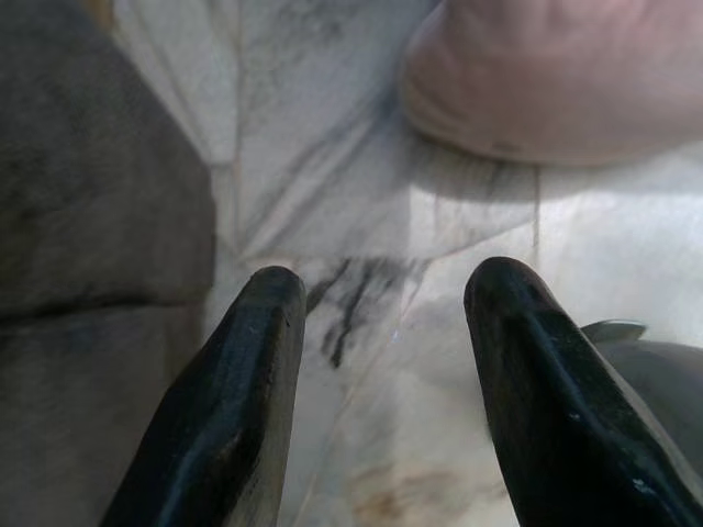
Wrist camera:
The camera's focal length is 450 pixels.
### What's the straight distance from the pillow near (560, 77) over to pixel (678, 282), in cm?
40.2

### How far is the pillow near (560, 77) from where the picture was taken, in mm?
380

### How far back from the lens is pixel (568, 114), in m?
0.430

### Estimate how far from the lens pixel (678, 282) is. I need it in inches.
24.1

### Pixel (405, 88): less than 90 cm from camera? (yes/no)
Yes

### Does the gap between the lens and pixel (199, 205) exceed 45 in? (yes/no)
No

